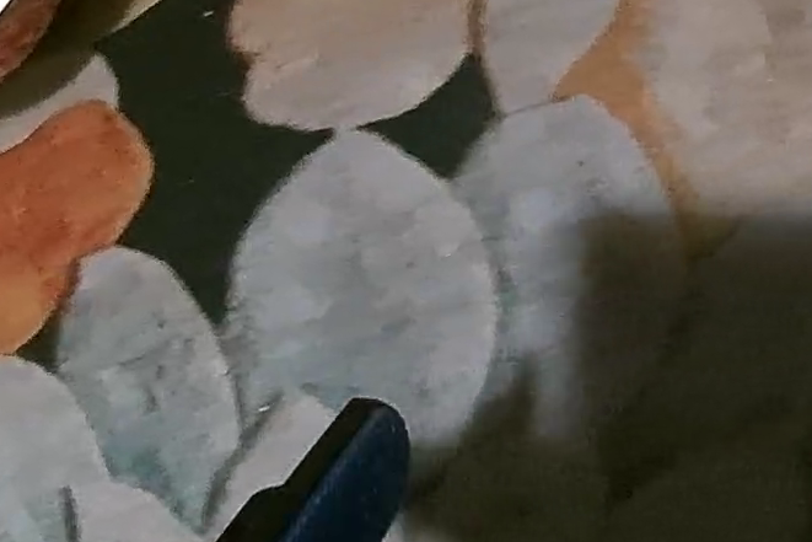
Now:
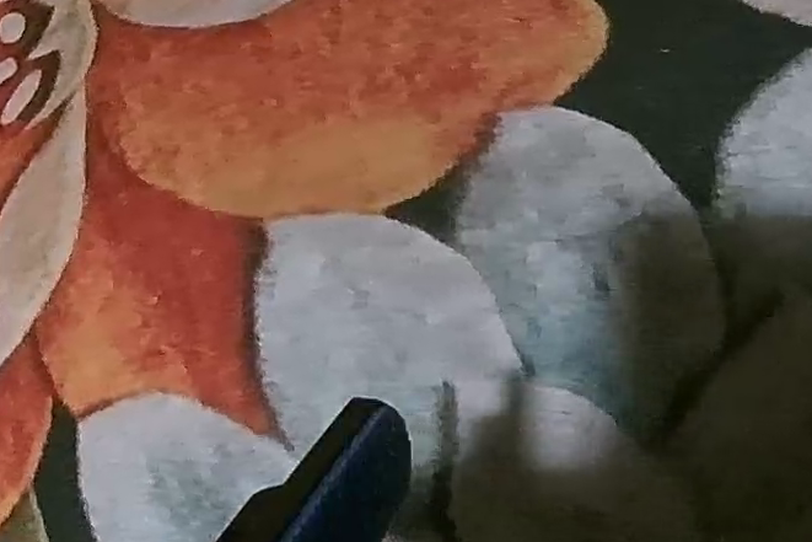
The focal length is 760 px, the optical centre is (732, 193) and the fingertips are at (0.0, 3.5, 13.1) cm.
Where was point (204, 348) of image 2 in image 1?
out of view
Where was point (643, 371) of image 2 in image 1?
[187, 469]
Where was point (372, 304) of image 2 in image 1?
[18, 428]
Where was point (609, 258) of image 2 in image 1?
[155, 374]
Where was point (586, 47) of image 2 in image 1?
[136, 188]
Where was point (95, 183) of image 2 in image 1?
out of view
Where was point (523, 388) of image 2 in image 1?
[112, 488]
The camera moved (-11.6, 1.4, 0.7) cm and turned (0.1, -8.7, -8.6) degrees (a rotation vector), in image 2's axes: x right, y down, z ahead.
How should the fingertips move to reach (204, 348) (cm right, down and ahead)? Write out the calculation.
Same point in image 1: out of view, so can't triangulate
Depth by eye ≈ 15.9 cm
Right of the camera ≈ -13.7 cm
Down from the camera ≈ 4.0 cm
From the fingertips = (right, down, depth) − fingertips = (-13.7, 4.0, 15.9) − (0.0, 3.5, 13.1) = (-13.7, 0.5, 2.8) cm
Between the fingers? no
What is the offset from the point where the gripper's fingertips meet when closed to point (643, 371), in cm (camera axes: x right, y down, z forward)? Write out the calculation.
Same point in image 1: (187, 469)
Lens distortion: too large to triangulate
Depth by eye ≈ 17.7 cm
Right of the camera ≈ -2.1 cm
Down from the camera ≈ 4.3 cm
From the fingertips = (right, down, depth) − fingertips = (-2.1, 4.3, 17.7) − (0.0, 3.5, 13.1) = (-2.1, 0.8, 4.6) cm
Between the fingers? no
